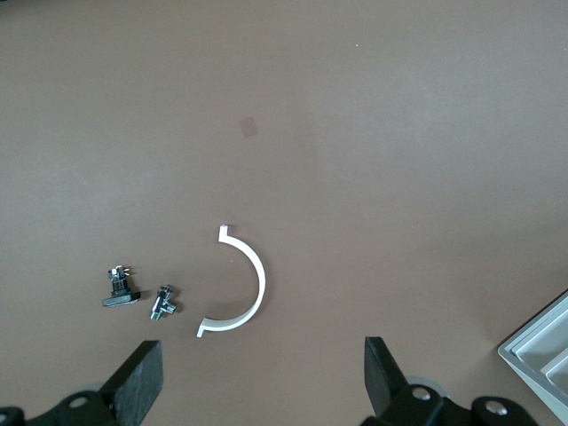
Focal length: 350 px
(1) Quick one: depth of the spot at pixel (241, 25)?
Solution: around 545mm
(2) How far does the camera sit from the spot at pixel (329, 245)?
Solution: around 574mm
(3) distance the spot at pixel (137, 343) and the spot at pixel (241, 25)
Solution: around 564mm
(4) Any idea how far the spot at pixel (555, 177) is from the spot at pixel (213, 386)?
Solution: around 672mm
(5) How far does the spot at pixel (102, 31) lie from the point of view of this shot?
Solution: around 554mm
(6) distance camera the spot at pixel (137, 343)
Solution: around 602mm
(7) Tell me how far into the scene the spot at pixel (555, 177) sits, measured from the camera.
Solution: around 550mm
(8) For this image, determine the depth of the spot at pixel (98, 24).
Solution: around 553mm
